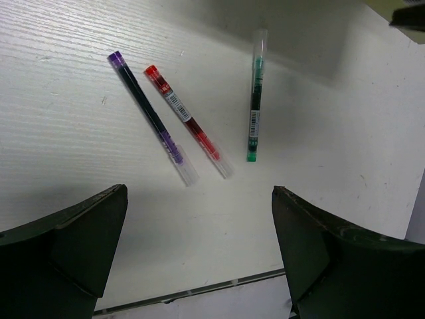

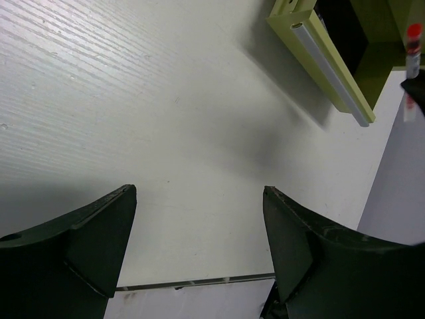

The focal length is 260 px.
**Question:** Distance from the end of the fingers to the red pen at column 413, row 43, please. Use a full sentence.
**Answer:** The red pen at column 413, row 43 lies roughly 0.229 metres from the fingertips.

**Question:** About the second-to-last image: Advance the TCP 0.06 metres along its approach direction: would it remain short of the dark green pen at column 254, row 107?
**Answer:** Yes

